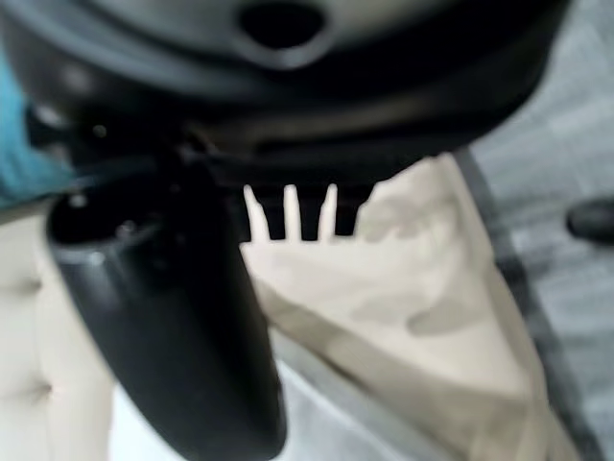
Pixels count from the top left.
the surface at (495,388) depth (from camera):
8.9 in
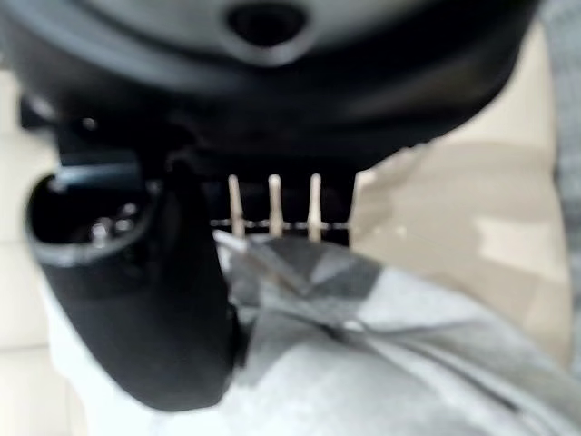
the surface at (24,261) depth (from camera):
18.8 in
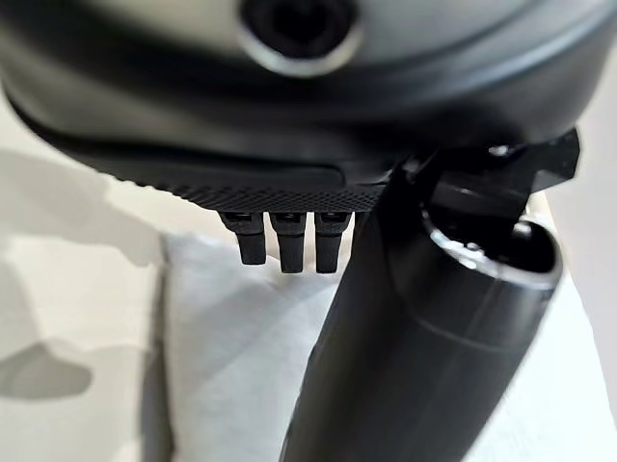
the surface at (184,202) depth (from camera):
10.2 in
